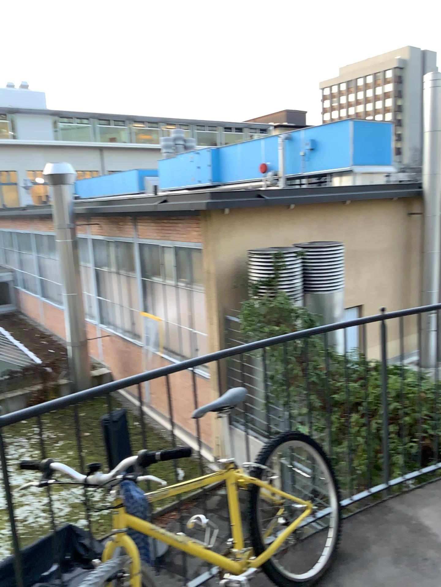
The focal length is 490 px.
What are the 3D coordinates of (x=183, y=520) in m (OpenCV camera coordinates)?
(-0.14, 0.92, 1.91)

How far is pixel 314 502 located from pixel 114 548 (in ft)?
3.34

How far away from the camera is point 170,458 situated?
56.3 inches

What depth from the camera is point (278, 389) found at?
2.26m

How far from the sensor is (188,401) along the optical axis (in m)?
1.96

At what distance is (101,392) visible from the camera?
5.74ft

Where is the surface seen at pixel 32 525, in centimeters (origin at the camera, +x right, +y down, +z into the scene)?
(-60, 76, 155)

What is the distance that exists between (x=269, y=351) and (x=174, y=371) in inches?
19.2

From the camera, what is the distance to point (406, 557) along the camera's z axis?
2201mm

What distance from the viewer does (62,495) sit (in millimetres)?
1658

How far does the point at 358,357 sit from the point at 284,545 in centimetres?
96

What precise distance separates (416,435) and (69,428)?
2.03 metres

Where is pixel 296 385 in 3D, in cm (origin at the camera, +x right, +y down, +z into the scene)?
(37, 47, 232)

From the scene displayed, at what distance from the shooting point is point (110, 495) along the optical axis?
176 centimetres

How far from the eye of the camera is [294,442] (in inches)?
88.7

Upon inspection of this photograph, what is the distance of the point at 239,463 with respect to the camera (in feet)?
6.49

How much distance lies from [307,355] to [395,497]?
1003 millimetres
